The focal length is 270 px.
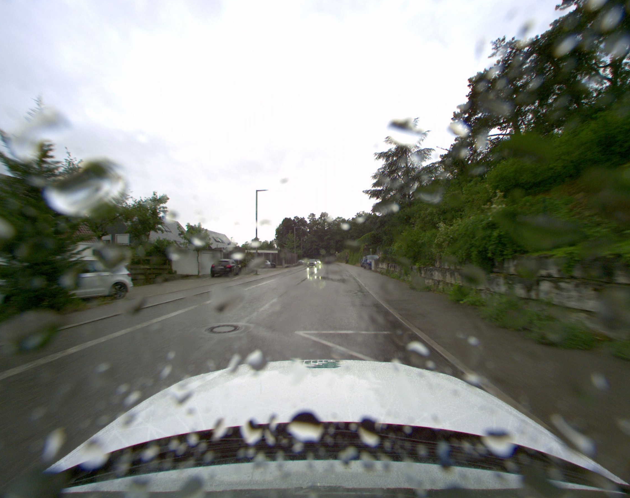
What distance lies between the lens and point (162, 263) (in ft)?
77.9

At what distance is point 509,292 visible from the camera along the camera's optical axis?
20.4 ft

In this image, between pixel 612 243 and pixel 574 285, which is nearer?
pixel 612 243

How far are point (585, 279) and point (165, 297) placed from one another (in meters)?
12.3

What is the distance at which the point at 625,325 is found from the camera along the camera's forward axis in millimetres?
3965

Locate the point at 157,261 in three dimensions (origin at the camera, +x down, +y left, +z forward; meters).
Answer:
(1.12, 13.69, 23.39)

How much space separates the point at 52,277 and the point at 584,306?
462 inches

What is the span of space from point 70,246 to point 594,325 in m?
11.8

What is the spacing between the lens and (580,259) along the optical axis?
480 cm

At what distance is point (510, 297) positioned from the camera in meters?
5.59

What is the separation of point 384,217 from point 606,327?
2910 centimetres

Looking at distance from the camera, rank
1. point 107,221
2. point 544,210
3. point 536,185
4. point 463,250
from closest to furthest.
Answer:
point 544,210
point 463,250
point 536,185
point 107,221

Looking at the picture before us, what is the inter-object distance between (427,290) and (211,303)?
822 cm

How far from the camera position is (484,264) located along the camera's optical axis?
7625mm

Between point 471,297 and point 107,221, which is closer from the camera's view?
point 471,297

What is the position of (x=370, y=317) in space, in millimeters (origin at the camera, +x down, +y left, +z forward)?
(1784, -1441, 6987)

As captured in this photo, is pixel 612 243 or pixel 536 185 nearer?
pixel 612 243

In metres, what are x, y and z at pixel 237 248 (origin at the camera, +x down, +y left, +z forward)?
(-0.02, 9.94, 34.45)

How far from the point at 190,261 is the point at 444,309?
21.4 metres

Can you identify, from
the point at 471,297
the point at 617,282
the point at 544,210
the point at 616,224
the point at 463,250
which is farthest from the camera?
the point at 463,250

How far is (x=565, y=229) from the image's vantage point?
5854 mm

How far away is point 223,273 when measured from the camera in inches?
860

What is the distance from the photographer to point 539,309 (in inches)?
215
